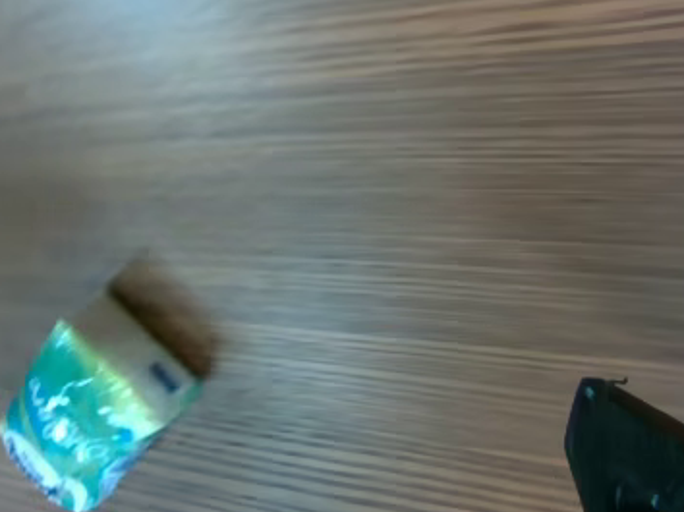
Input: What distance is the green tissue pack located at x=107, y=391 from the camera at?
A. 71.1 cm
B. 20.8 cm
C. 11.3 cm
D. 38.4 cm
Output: B
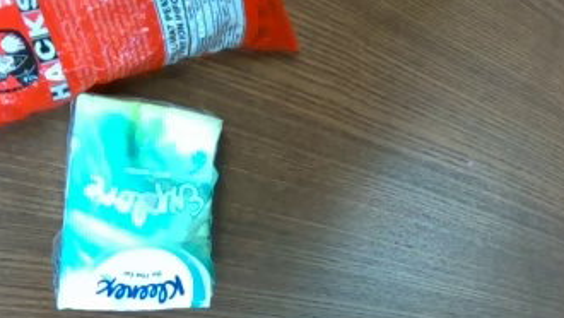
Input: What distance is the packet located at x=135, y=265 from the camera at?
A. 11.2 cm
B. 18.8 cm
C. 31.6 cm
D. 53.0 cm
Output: B
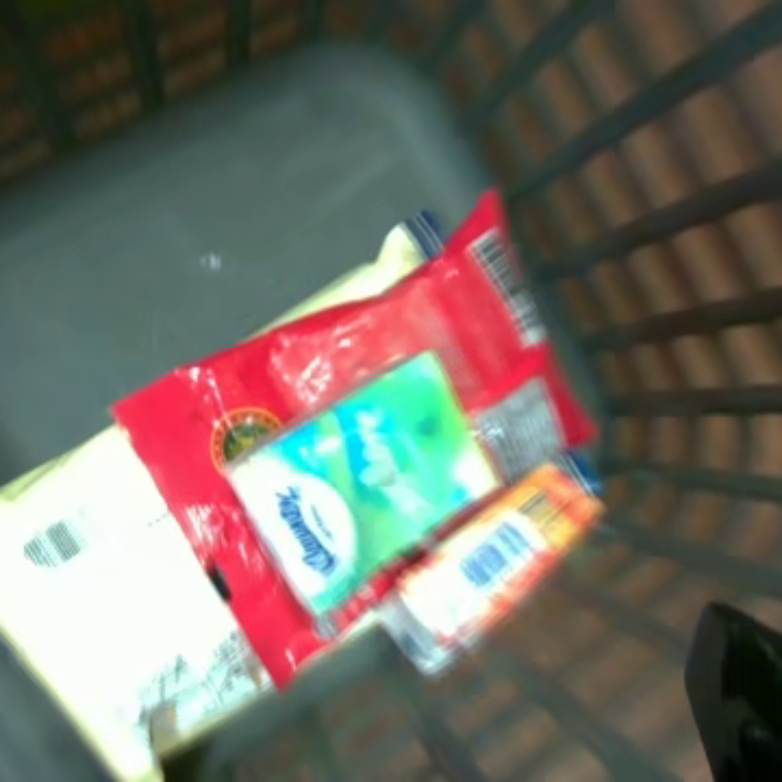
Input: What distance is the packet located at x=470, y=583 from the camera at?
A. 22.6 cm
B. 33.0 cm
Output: A
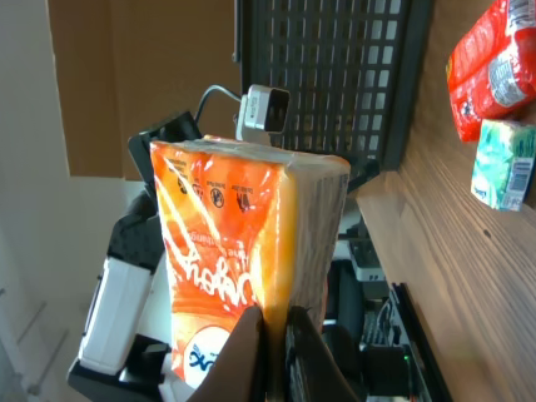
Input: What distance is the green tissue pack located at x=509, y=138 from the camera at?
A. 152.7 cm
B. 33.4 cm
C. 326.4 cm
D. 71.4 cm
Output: B
